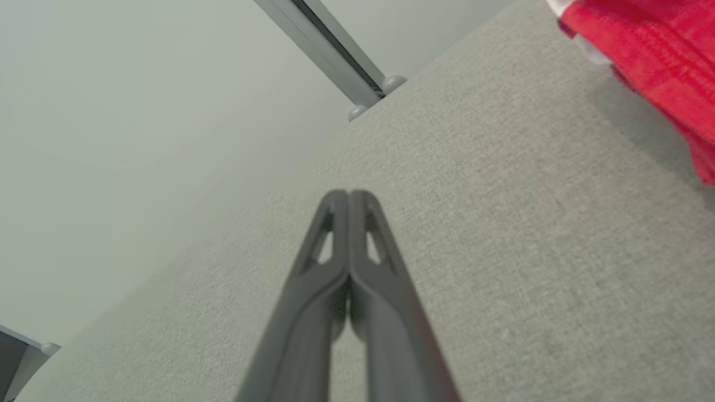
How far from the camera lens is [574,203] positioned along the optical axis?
195 millimetres

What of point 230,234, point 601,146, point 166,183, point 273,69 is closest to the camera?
point 601,146

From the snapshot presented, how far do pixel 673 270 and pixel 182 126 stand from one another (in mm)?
702

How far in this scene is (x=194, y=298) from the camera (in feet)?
1.273

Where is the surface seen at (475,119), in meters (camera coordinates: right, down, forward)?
(0.071, -0.050, 0.277)

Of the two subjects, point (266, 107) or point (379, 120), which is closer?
point (379, 120)

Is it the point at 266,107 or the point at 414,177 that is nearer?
the point at 414,177

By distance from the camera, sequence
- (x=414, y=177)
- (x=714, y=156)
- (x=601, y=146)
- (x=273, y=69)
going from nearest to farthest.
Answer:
1. (x=714, y=156)
2. (x=601, y=146)
3. (x=414, y=177)
4. (x=273, y=69)

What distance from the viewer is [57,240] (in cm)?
86.6

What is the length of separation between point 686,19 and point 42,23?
749 millimetres

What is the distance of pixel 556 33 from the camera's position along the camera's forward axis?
28.3 centimetres

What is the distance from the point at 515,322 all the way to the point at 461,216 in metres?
0.066

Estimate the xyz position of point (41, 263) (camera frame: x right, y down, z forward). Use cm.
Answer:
(-63.0, 12.5, 90.4)

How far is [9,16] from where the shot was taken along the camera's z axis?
0.609 metres

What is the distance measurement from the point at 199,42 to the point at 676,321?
2.142 feet

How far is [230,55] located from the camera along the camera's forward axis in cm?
65.8

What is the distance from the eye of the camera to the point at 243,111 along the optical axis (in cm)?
71.3

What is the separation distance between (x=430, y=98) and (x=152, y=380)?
0.966 feet

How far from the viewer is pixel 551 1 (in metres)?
0.188

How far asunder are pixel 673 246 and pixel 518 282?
0.056 metres

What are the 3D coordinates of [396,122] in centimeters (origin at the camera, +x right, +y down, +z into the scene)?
(3.0, -6.1, 35.0)

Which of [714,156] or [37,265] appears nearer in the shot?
[714,156]

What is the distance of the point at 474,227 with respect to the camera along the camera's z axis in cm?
22.3
